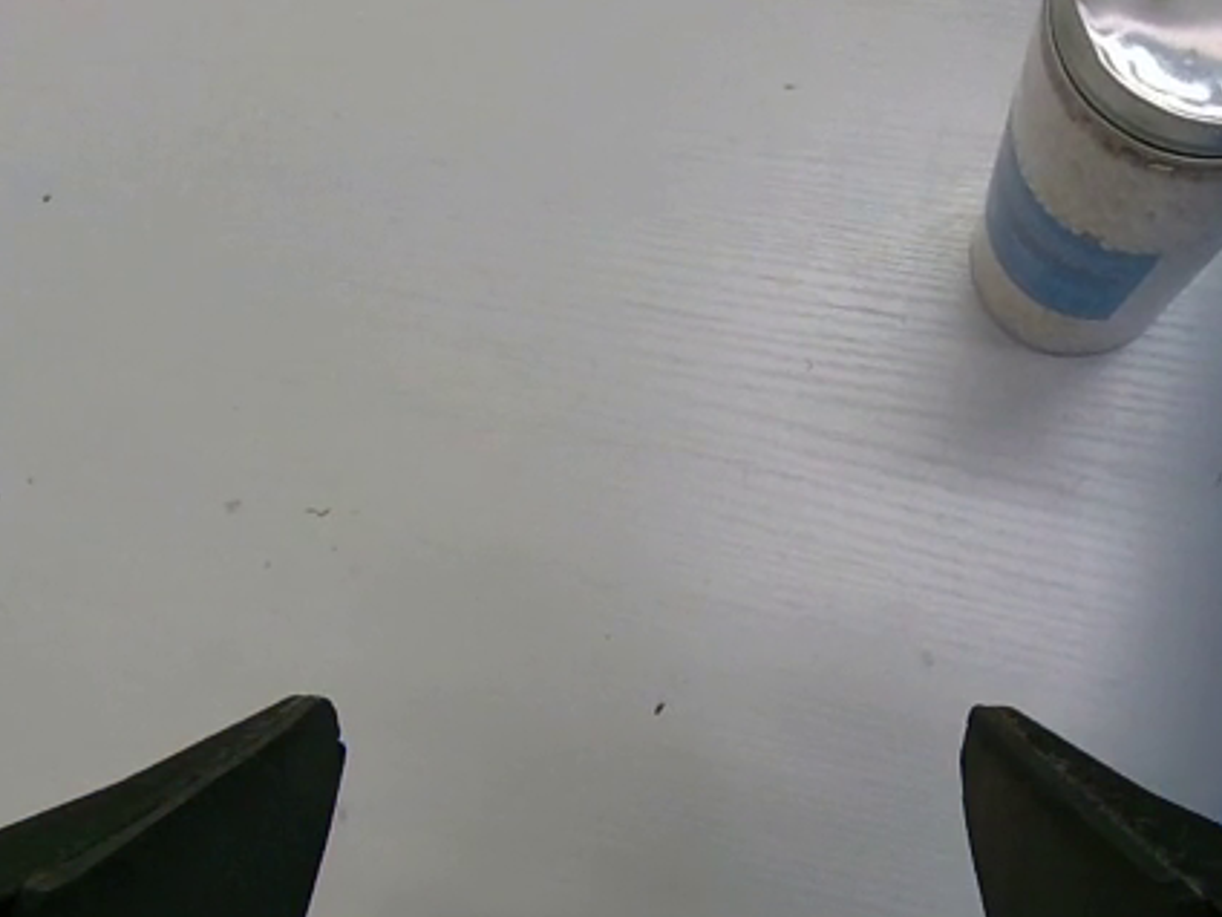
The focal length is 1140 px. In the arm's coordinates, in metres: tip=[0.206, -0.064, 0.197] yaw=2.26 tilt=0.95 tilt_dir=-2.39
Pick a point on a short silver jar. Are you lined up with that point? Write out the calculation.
Short silver jar: pixel (1209, 36)
Going straight down, the gripper lands at: (732, 698)
Error right in the image ≈ 0.087 m
Error up in the image ≈ 0.109 m
Image right, in the arm's axes = (cos(yaw), sin(yaw)) = (cos(2.26), sin(2.26)) = (-0.636, 0.772)
Image up, in the arm's axes = (-sin(yaw), cos(yaw)) = (-0.772, -0.636)
Move = error right × image right + error up × image up = 0.087 × (-0.636, 0.772) + 0.109 × (-0.772, -0.636) = (-0.139, -0.002) m
Target = tip + move = (0.206, -0.064) + (-0.139, -0.002) = (0.067, -0.066) m
Length of the move = √((-0.139)² + (-0.002)²) = 0.139 m
Lined up (within 0.02 m)? 0.139 ≥ 0.02, so no
